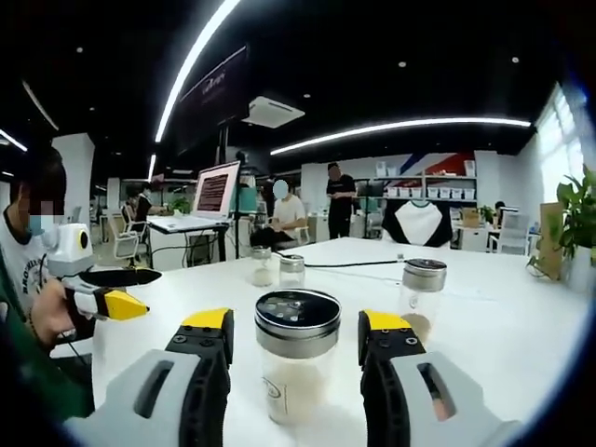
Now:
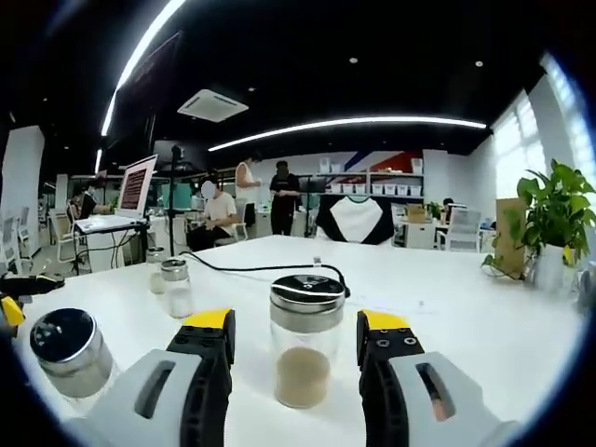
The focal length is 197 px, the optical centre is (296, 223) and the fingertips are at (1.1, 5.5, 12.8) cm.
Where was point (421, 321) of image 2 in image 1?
[467, 315]
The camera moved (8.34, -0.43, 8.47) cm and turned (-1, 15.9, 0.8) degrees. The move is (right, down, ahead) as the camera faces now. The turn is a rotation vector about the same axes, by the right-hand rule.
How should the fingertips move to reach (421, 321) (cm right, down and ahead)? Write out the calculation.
Match in image 1: (467, 315)
Lens distortion: too large to triangulate
Depth ≈ 24.4 cm
Right of the camera ≈ 20.4 cm
Down from the camera ≈ 16.1 cm
From the fingertips = (right, down, depth) − fingertips = (20.4, 16.1, 24.4) − (1.1, 5.5, 12.8) = (19.3, 10.6, 11.6) cm
Between the fingers? no
